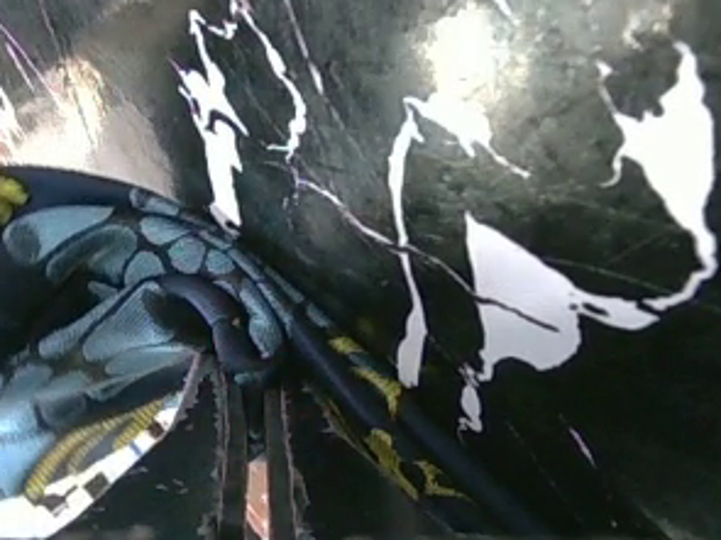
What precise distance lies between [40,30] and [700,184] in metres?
0.118

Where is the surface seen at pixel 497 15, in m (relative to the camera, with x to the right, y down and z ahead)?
(0.009, -0.017, 0.066)

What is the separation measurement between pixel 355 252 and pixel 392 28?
38mm

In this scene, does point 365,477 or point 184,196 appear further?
point 184,196

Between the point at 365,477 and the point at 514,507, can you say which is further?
the point at 514,507

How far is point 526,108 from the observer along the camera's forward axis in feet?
0.230

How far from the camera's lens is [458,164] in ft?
0.268

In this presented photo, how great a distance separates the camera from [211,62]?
0.350 ft

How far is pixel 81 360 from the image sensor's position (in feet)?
0.460

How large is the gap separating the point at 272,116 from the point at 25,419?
67 mm

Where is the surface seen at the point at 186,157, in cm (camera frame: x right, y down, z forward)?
(-2.5, -1.6, 13.4)

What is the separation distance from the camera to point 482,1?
2.59 inches

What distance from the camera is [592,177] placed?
0.228 ft

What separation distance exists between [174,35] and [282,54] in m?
0.023

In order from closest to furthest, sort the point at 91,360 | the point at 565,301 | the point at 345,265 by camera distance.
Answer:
the point at 565,301
the point at 345,265
the point at 91,360

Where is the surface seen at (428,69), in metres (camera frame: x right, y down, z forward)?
(0.005, -0.016, 0.076)

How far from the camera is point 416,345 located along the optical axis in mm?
114

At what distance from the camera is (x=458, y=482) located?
12.5 centimetres

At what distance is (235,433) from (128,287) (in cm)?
3.8

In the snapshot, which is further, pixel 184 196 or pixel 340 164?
pixel 184 196

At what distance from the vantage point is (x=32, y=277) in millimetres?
142

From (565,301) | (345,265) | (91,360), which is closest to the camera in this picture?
(565,301)

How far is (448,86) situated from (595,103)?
15 millimetres
